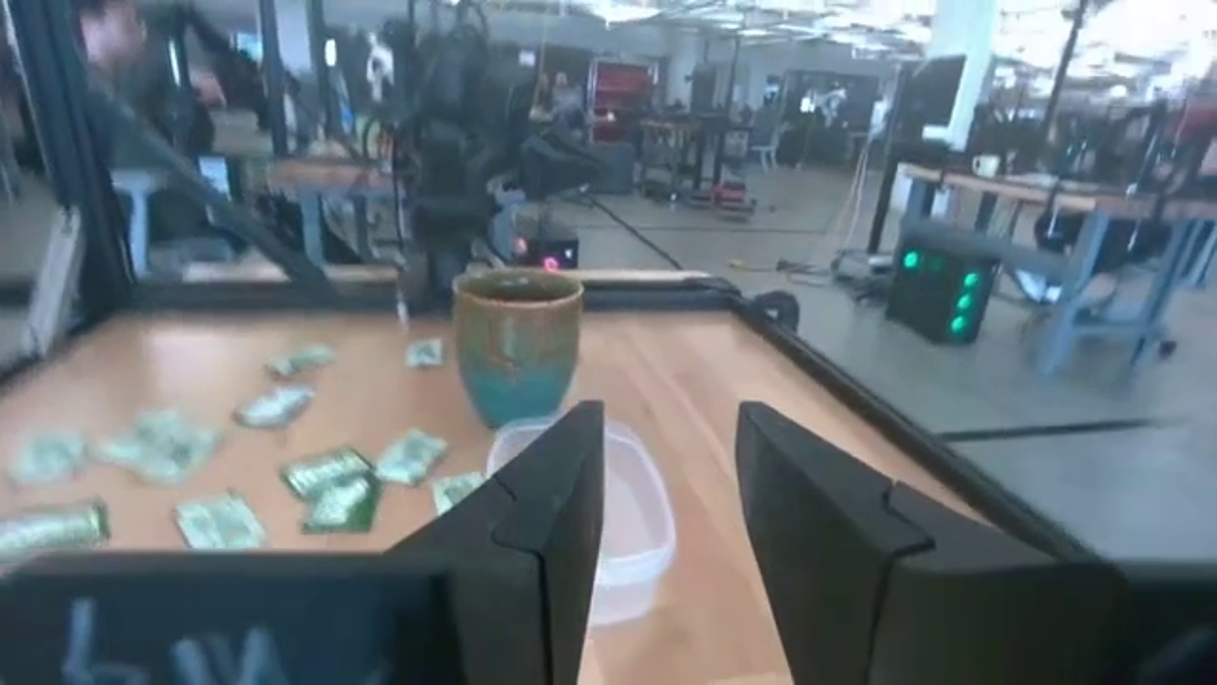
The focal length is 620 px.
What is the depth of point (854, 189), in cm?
410.5
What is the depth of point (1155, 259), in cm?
339.8
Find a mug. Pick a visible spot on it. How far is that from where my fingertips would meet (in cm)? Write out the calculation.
Where the fingertips would meet: at (669, 447), depth ≈ 10.9 cm
Mug: at (514, 343), depth ≈ 43.5 cm
Ahead = object depth - fingertip depth = 43.5 - 10.9 = 32.6 cm
Right of the fingertips ≈ -7.8 cm
Down from the fingertips ≈ -1.7 cm
Distance = √(ahead² + right² + down²) = √(32.6² + (-7.8)² + (-1.7)²) = 33.6 cm
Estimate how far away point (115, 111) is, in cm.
59.4
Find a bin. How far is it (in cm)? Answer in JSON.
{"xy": [618, 505], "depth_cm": 39.2}
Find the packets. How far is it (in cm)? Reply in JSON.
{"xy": [335, 472], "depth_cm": 41.5}
